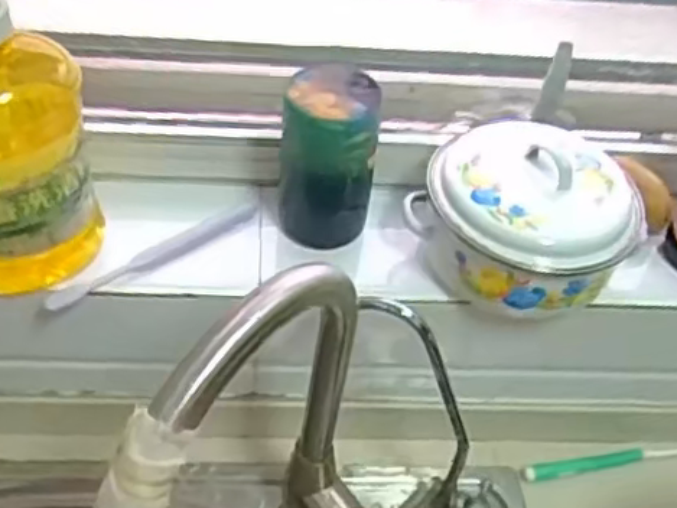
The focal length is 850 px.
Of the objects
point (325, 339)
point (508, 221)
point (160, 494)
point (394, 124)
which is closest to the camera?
point (160, 494)

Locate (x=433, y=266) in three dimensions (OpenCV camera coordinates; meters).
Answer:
(0.074, 0.009, 0.657)

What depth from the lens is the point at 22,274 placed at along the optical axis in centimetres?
62.8

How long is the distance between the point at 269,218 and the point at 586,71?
0.960 feet

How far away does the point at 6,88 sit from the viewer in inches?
20.83

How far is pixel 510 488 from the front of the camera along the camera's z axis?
74.8 centimetres

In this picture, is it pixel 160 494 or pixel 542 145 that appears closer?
pixel 160 494

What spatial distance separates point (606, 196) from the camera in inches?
24.65

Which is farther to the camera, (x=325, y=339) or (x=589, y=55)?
(x=589, y=55)

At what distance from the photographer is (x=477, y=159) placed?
643 mm

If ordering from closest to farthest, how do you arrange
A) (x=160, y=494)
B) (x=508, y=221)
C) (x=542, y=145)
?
(x=160, y=494) < (x=508, y=221) < (x=542, y=145)

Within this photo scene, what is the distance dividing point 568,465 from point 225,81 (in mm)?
452

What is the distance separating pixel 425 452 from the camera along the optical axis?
760 mm

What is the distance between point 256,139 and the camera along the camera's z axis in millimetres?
699

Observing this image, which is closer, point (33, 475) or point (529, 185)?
point (529, 185)

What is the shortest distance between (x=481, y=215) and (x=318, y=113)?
13.7 cm

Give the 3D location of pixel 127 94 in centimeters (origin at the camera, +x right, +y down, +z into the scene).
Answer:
(-16.8, -12.7, 67.1)

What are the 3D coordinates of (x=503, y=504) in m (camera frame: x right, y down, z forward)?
(0.143, 0.217, 0.738)

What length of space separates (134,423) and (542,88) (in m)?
0.484

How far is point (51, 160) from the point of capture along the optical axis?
55.9cm

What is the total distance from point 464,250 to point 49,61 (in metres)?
0.314

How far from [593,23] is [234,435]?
1.504ft

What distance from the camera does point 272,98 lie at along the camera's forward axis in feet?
2.234
